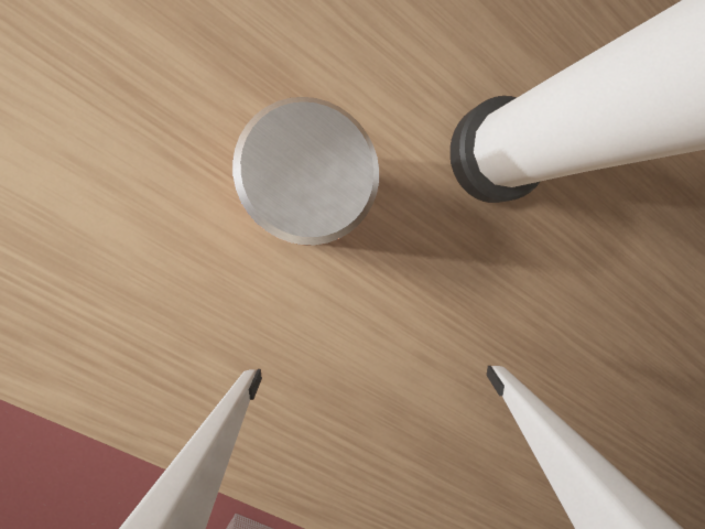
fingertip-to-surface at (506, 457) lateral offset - Right by 15 centimeters
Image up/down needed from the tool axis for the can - Up
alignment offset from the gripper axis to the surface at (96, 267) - Left by 20 centimeters and up by 1 centimeter
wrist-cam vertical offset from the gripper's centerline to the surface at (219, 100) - Up by 13 centimeters
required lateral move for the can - Left
